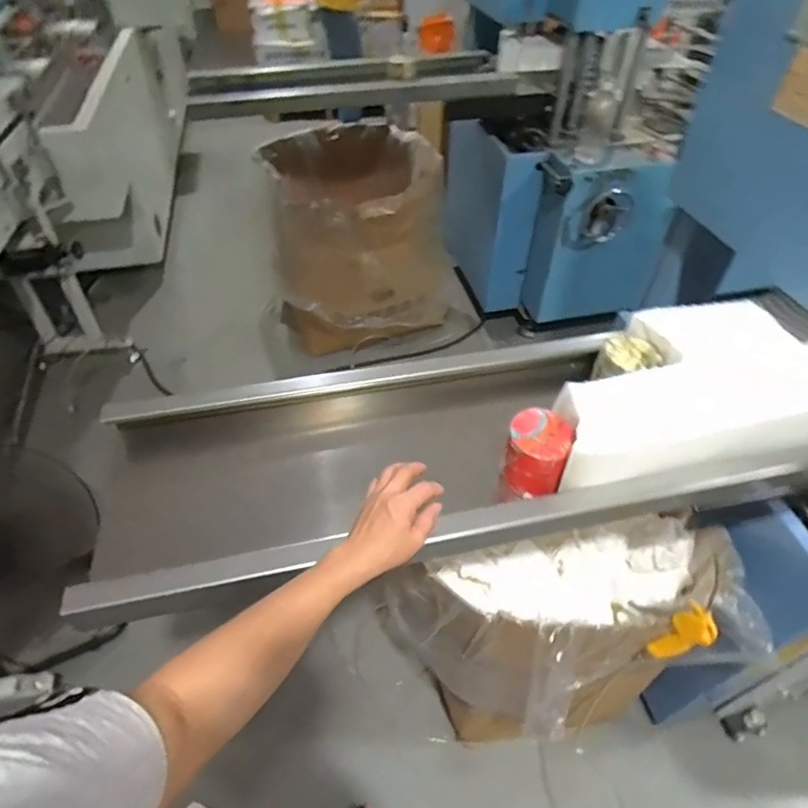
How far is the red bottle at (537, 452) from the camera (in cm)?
72.2
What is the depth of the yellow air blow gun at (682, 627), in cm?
81.2
